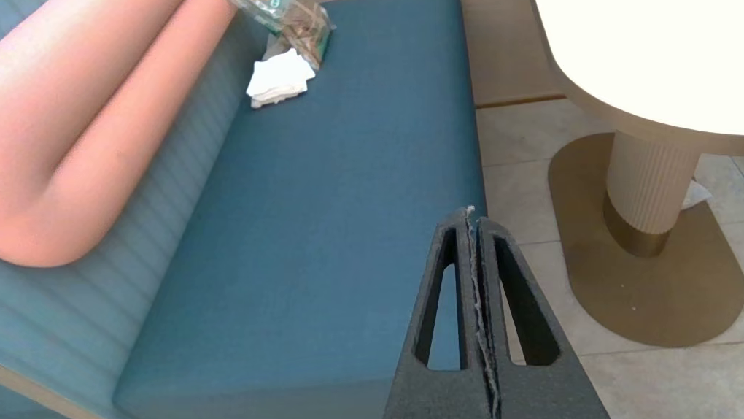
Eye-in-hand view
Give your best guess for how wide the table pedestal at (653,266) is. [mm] I'd put it at 413 mm.
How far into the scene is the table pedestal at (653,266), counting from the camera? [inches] It's 45.6 in away.
